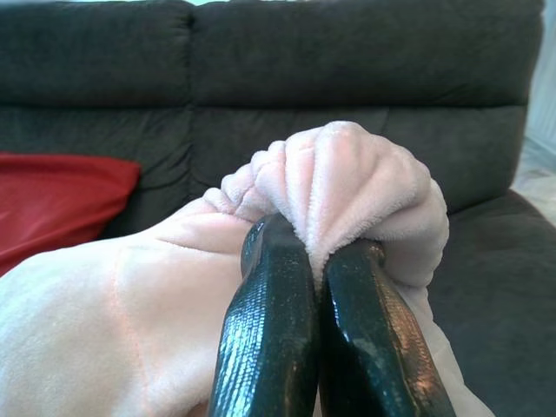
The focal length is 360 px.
1. Estimate depth: the pink pillow at (347, 187). Answer in m.
about 0.082 m
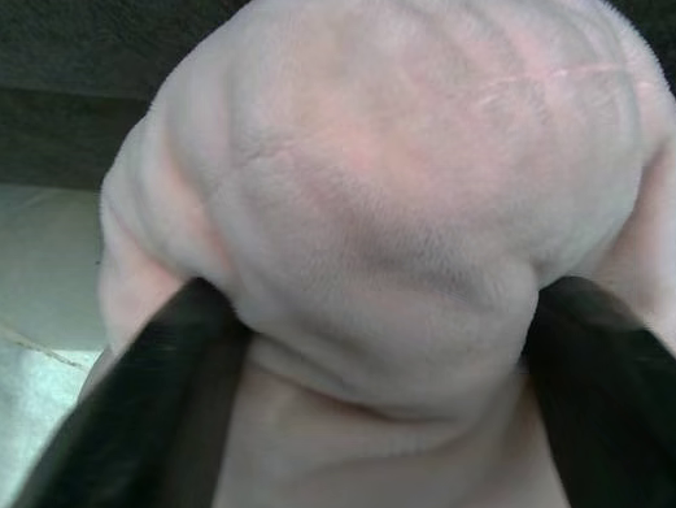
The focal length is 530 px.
2. Estimate depth: the pillow at (395, 179). Answer in m.
about 0.062 m
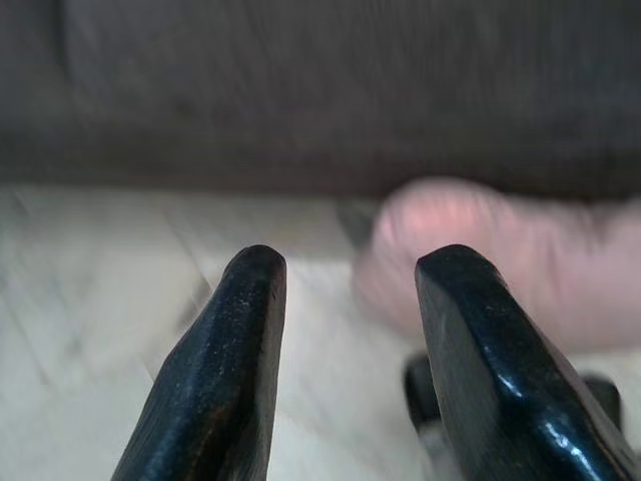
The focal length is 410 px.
3. Estimate depth: the pillow at (501, 251). Answer in m.
about 0.341 m
